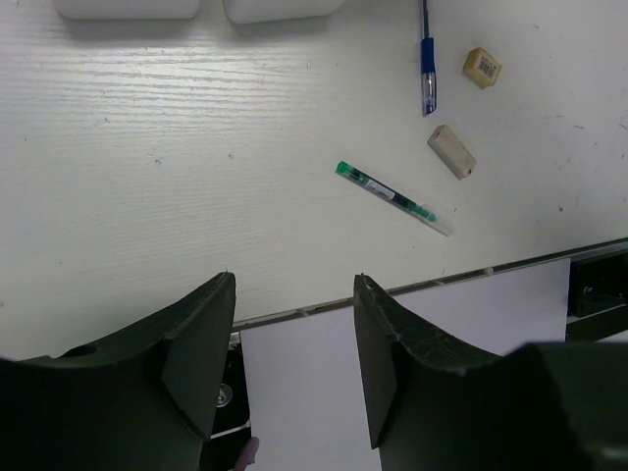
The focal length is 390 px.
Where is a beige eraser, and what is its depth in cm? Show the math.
Location: (444, 141)
Endpoints: (442, 160), (461, 144)
Size in the image = √((461 - 442)² + (160 - 144)²) = 25 px
Real size ≈ 2.4 cm
Distance from the camera = focal length · real size / size in the image = 390 · 2.4 / 25 = 37.4 cm
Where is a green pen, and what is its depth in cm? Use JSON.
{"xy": [428, 216], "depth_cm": 36.7}
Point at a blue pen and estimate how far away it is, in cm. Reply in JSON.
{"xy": [428, 68], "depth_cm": 34.8}
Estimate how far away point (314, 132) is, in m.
0.32
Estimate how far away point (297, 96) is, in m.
0.31
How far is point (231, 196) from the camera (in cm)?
30.4
